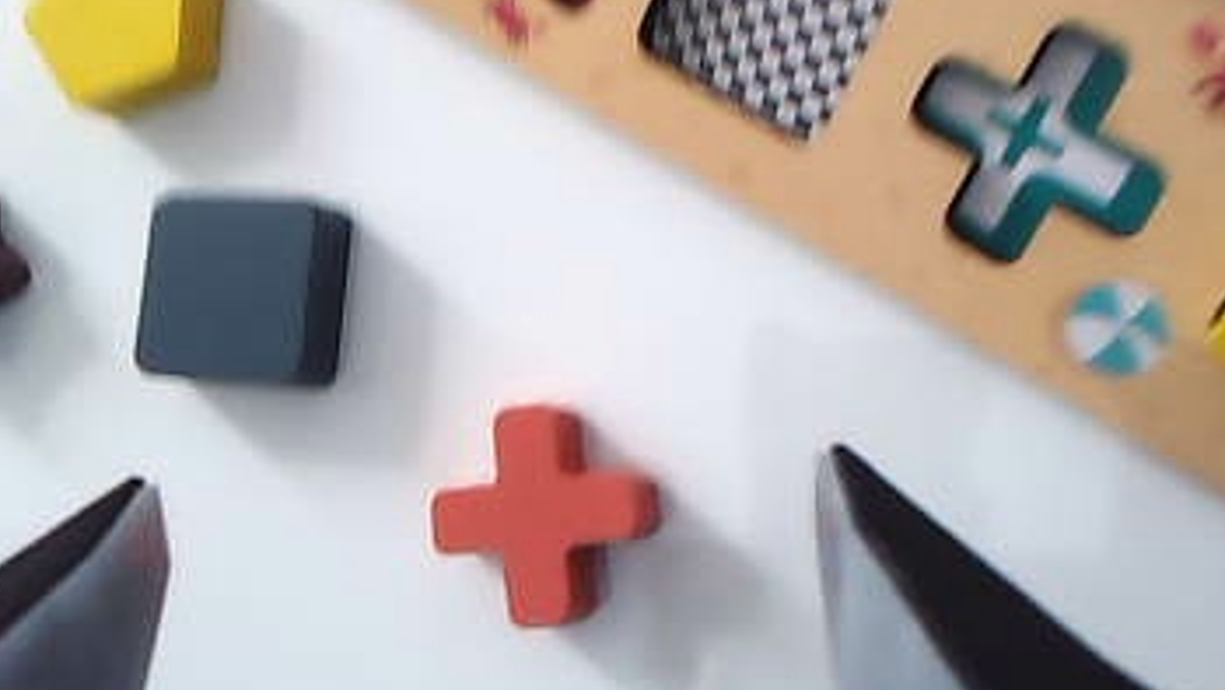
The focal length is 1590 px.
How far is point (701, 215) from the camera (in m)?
0.25
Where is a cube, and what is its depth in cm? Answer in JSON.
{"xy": [246, 281], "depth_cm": 26.2}
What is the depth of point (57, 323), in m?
0.29
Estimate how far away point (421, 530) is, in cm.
26.3
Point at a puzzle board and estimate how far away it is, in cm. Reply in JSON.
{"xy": [1055, 127], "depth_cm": 21.8}
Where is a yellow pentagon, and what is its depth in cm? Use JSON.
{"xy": [127, 19], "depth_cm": 27.9}
